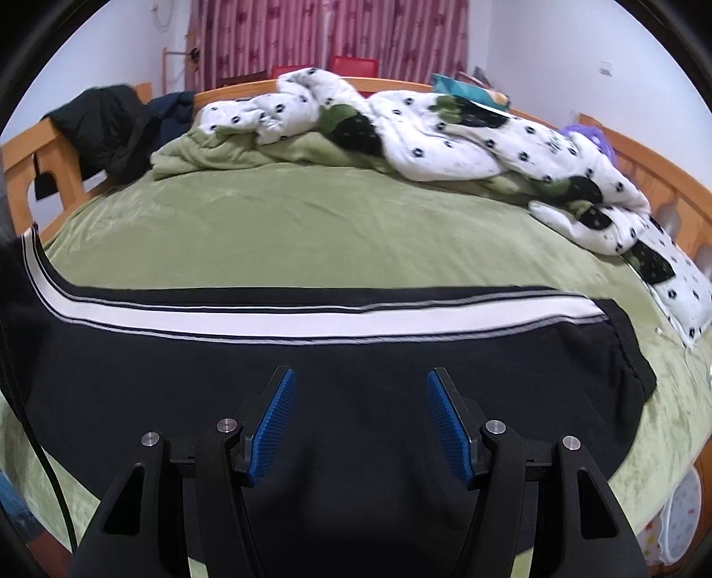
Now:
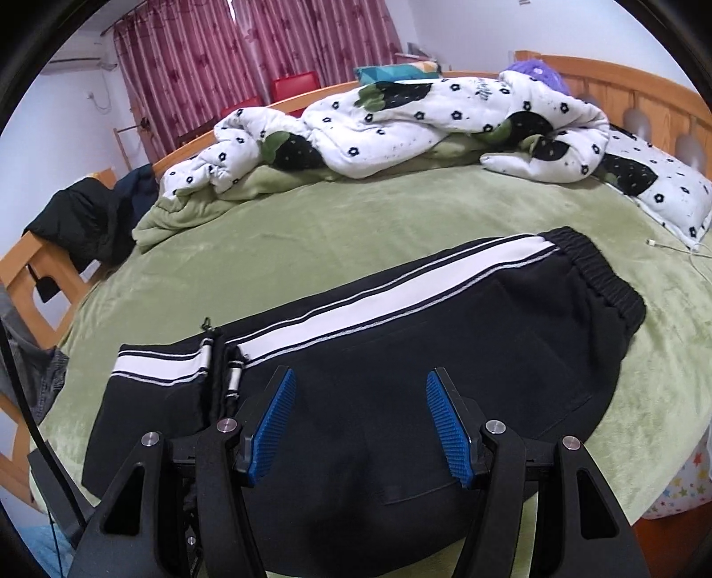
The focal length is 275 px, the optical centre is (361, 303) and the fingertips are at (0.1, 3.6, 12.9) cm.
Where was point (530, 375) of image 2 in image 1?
[574, 419]
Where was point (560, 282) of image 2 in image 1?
[604, 347]
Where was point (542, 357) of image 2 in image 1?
[584, 406]
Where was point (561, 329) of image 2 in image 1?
[598, 387]
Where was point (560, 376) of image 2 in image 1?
[595, 425]
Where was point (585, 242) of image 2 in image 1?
[625, 318]
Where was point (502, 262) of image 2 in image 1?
[564, 314]
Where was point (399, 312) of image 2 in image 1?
[469, 333]
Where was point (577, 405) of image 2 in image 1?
[606, 451]
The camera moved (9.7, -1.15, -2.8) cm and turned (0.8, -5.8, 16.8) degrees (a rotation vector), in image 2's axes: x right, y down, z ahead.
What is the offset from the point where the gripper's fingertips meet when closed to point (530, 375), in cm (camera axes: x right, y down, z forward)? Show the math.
In image 1: (574, 419)
Lens distortion: too large to triangulate
Estimated depth ≈ 17.8 cm
Right of the camera ≈ 13.1 cm
Down from the camera ≈ 5.6 cm
Offset = (right, down, depth) − fingertips = (13.1, 5.6, 17.8) − (0.1, 3.6, 12.9) = (13.0, 2.0, 4.9) cm
Between the fingers? no
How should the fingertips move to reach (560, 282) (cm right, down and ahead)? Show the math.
In image 1: (604, 347)
Lens distortion: too large to triangulate
Estimated depth ≈ 20.5 cm
Right of the camera ≈ 18.4 cm
Down from the camera ≈ -1.9 cm
Offset = (right, down, depth) − fingertips = (18.4, -1.9, 20.5) − (0.1, 3.6, 12.9) = (18.3, -5.5, 7.6) cm
Between the fingers? no
